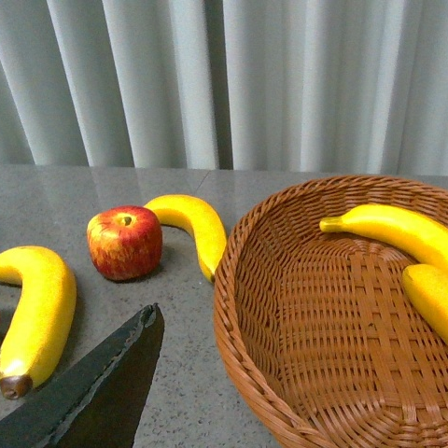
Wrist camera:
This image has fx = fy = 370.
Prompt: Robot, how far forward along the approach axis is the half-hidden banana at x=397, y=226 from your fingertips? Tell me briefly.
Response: Estimated 251 mm.

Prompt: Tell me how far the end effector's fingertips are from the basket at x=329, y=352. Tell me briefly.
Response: Something like 22 mm.

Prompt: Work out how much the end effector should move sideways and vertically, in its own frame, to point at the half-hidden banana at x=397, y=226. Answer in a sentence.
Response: Move the gripper 117 mm to the right and 116 mm down.

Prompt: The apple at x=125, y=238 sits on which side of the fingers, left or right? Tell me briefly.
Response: Hmm, left.

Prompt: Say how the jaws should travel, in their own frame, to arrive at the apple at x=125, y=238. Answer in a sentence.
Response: In gripper coordinates, the offset from the fingertips to the apple at x=125, y=238 is 144 mm to the left, 109 mm down and 214 mm forward.

